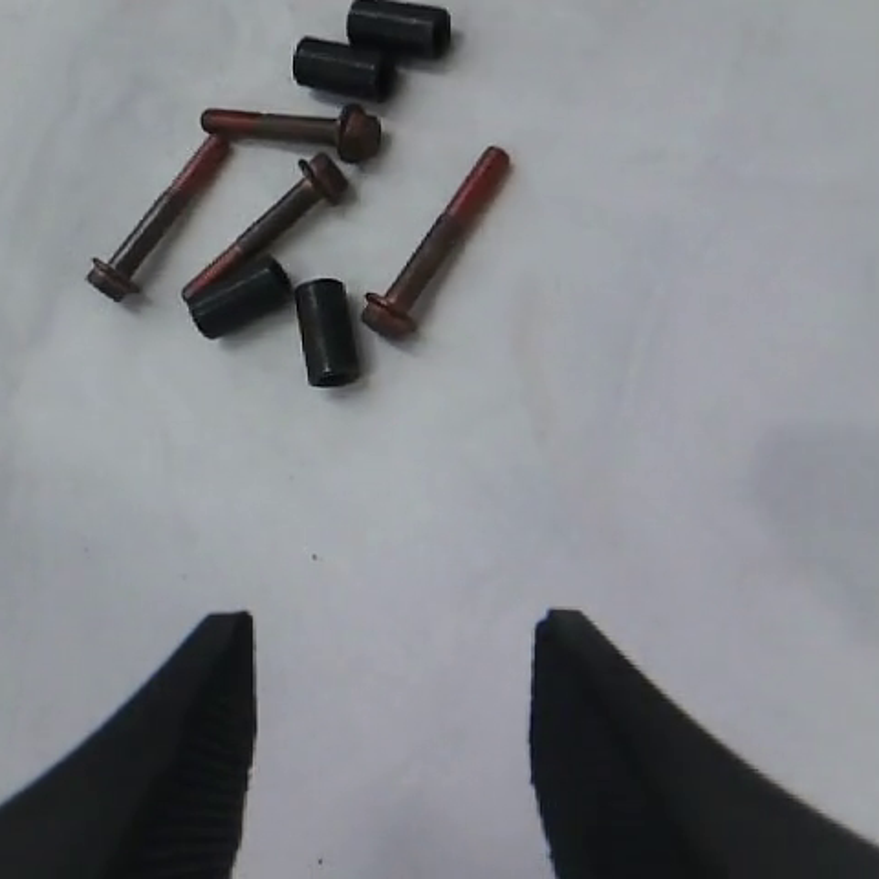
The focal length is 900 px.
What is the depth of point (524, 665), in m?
0.27
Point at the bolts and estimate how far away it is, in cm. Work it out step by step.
Position in the image: (433, 244)
Opposite edges: (378, 331), (491, 147)
Span in pixels = sqrt((491 - 378)^2 + (331 - 147)^2) = 216 px
True span: about 7.2 cm
Distance = focal length * true span / span in pixels = 900 * 7.2 / 216 = 30.0 cm
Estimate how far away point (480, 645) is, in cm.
27.5
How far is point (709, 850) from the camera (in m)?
0.07
